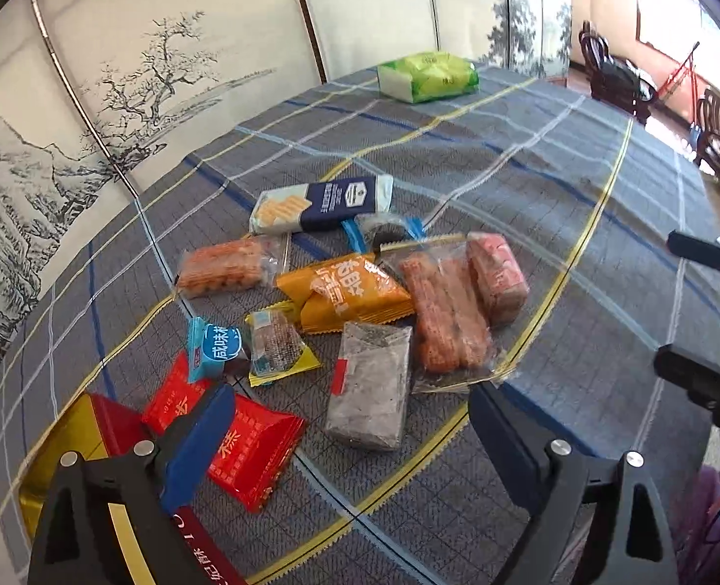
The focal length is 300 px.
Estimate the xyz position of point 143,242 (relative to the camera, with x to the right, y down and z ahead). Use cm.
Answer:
(-25.8, -6.1, 29.2)

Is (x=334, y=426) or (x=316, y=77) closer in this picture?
(x=334, y=426)

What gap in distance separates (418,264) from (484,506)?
0.143m

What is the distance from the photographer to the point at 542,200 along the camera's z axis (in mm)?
229

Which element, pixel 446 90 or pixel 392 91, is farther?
pixel 392 91

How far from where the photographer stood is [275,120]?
0.419 m

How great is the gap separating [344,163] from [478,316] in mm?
207

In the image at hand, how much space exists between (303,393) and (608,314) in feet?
0.700

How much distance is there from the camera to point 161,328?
213 mm

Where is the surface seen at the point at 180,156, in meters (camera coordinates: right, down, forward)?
(-0.364, -0.282, 0.495)

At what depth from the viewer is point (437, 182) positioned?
25.9 cm

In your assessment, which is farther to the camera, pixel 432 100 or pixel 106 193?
pixel 106 193

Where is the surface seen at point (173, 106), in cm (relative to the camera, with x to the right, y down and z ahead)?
(-35.6, -36.4, 42.4)

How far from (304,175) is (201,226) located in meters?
0.119

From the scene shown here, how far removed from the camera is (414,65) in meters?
0.342

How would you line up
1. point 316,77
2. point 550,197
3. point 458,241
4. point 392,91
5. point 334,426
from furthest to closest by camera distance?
point 316,77 > point 392,91 > point 550,197 > point 458,241 > point 334,426

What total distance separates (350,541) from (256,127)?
51.8cm

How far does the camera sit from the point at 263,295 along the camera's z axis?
0.215 meters

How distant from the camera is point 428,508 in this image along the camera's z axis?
0.401ft

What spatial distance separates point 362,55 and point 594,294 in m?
0.786

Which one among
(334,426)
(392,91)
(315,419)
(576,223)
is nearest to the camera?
(334,426)

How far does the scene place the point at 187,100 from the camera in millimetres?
436

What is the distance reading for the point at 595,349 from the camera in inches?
5.92
